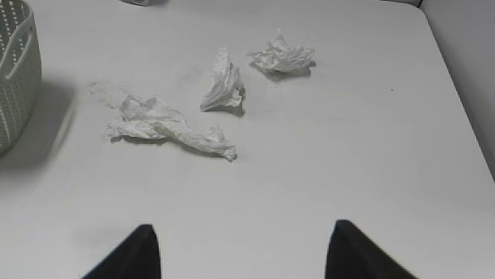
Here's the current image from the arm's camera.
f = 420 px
Input: How far left or right of the fingertips is the paper near (227,90)?
Output: Left by 1.5 cm
Input: What distance is the basket near (8,48) from the robot's fingertips?
(1) 3.9 cm
(2) 32.9 cm
(3) 16.2 cm
(4) 8.0 cm
Output: 2
Input: Determine the axial distance between the fingertips and the paper near (227,90).
(1) 17.9 cm
(2) 34.4 cm
Output: 2
